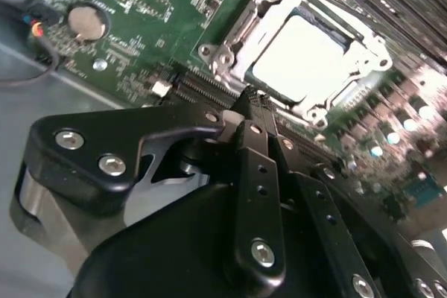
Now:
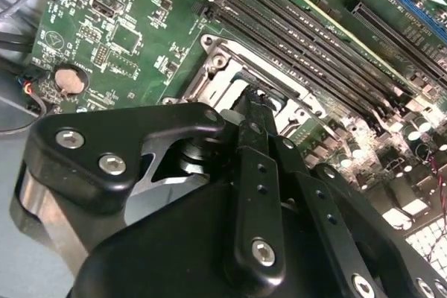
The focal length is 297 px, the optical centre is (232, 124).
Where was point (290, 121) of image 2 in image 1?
[350, 74]
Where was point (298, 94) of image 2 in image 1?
[362, 37]
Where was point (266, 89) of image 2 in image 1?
[325, 31]
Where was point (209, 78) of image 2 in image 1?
[259, 16]
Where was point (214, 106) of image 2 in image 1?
[261, 53]
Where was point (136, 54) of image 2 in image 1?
out of view
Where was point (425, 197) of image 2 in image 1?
out of view
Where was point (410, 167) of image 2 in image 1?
out of view
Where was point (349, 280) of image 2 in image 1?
on the gripper
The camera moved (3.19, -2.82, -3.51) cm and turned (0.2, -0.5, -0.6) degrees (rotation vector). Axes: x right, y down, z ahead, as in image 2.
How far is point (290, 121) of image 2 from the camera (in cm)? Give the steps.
Same point in image 1: (350, 74)
Lens distortion: small
Corrected for the turn = (350, 74) rotated by (-0.2, 0.5, 0.6) degrees = (353, 76)
Parallax in x = 353 - 290 = 63 px
Pixels from centre = 353 - 232 = 121 px
Depth = (focal length · move right - pixels from centre · move ahead) / parallax = (297 · 3.19 - 121 · (-3.51)) / 63 = (947.43 - (-424.71)) / 63 = 1372.14 / 63 = 21.8 cm
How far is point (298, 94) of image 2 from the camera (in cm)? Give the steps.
Same point in image 1: (362, 37)
Lens distortion: small
Corrected for the turn = (362, 37) rotated by (-0.2, 0.5, 0.6) degrees = (366, 39)
Parallax in x = 366 - 298 = 68 px
Pixels from centre = 366 - 232 = 134 px
Depth = (focal length · move right - pixels from centre · move ahead) / parallax = (297 · 3.19 - 134 · (-3.51)) / 68 = (947.43 - (-470.34)) / 68 = 1417.77 / 68 = 20.8 cm
